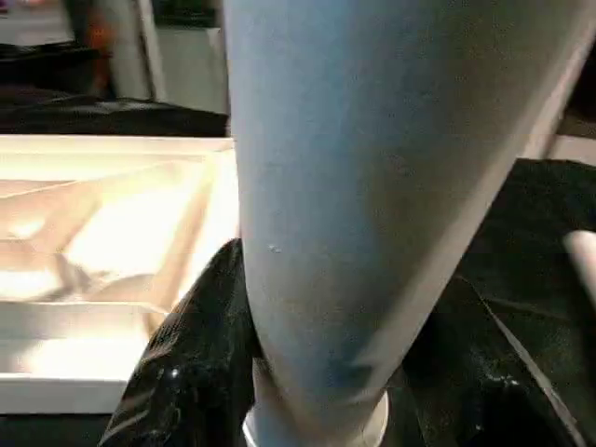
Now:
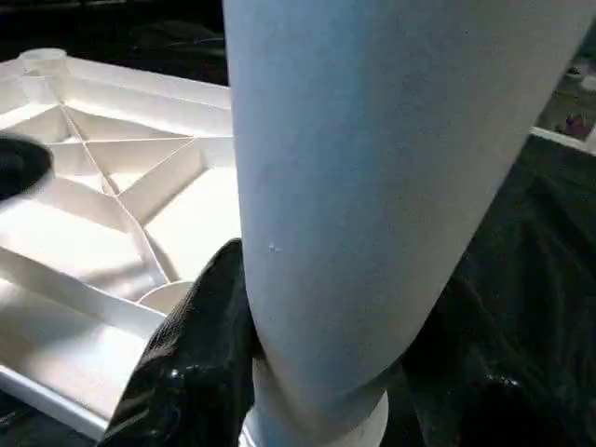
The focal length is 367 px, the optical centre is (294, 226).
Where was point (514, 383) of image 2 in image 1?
on the gripper
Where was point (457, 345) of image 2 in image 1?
on the gripper
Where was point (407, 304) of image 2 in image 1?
on the gripper
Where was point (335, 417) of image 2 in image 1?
on the gripper
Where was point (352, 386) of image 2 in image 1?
on the gripper
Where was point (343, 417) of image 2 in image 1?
on the gripper
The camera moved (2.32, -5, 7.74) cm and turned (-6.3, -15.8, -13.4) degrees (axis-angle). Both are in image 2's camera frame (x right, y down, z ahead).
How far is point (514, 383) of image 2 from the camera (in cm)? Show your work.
Same point in image 1: it moves with the camera, so can't triangulate
Depth ≈ 5.6 cm
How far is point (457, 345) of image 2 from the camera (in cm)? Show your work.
Same point in image 1: it moves with the camera, so can't triangulate
Depth ≈ 6.5 cm
